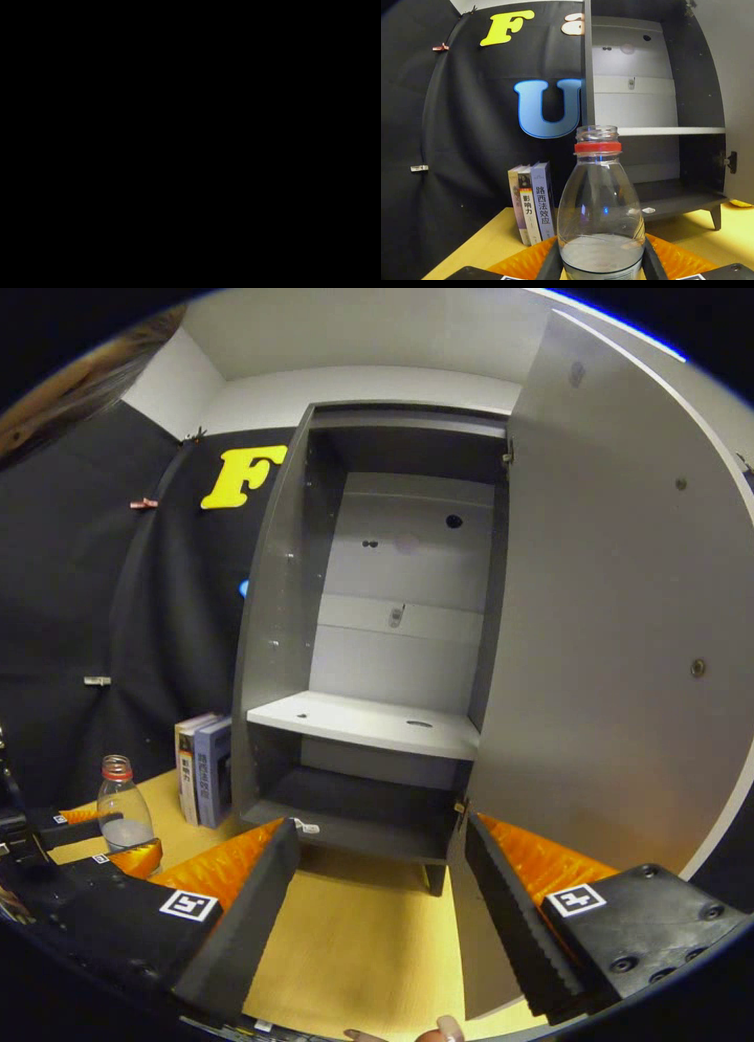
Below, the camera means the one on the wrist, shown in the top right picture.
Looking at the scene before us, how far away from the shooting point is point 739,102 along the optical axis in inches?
11.12

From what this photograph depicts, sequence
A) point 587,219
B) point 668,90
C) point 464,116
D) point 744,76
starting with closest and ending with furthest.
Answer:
point 587,219, point 744,76, point 668,90, point 464,116

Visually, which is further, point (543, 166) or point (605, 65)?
point (605, 65)

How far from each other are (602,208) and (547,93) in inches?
30.39

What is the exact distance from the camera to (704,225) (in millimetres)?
402

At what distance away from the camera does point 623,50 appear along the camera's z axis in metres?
0.647

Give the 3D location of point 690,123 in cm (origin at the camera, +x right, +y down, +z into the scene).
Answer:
(42.0, -7.1, 53.1)

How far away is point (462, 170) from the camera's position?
776 millimetres

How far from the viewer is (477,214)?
77.7 cm

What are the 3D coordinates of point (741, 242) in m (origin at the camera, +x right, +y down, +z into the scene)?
(0.438, 0.304, 0.242)

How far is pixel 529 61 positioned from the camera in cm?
81.7

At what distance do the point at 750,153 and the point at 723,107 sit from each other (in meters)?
0.163

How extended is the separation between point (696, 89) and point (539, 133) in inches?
25.13

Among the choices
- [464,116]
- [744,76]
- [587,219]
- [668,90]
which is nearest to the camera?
[587,219]

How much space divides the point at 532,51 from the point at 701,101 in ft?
2.587

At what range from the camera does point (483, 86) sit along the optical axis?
31.27 inches

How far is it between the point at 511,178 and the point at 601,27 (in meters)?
0.734

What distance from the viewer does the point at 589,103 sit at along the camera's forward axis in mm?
343

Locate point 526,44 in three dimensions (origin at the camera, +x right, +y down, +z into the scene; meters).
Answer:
(-0.232, -0.552, 0.825)

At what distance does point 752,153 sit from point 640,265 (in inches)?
15.12

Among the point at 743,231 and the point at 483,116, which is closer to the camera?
the point at 743,231

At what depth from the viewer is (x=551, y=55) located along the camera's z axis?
827 mm

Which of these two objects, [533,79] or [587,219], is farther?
[533,79]
